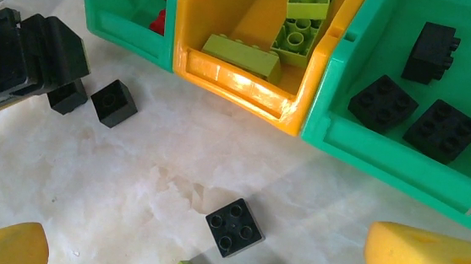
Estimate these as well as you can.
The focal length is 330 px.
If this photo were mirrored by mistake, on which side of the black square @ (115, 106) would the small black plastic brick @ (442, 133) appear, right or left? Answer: Left.
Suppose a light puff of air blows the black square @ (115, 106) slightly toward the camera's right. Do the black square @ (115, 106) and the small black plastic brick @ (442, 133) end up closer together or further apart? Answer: Closer together.
